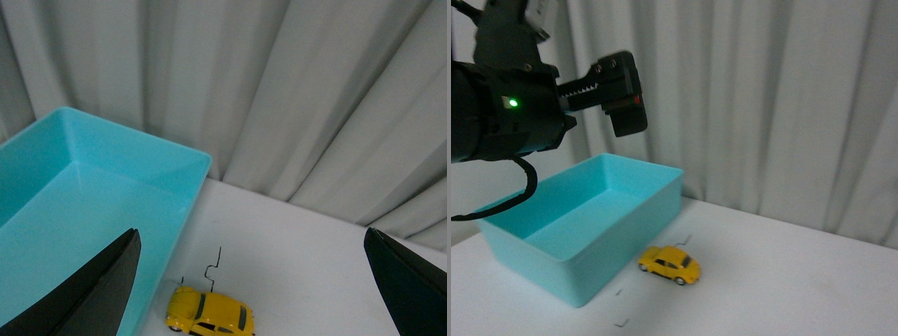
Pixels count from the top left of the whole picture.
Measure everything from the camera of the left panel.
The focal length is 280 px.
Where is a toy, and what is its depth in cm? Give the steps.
Location: (210, 316)
Endpoints: (168, 305), (254, 325)
Size in the image = sqrt((254 - 168)^2 + (325 - 305)^2) = 88 px
Actual size ≈ 10.3 cm
Distance = focal length * actual size / size in the image = 280 * 10.3 / 88 = 32.8 cm
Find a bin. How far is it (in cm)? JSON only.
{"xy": [140, 136], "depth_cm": 40.2}
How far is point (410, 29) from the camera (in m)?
0.289
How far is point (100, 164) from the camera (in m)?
0.455
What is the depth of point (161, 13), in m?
0.330
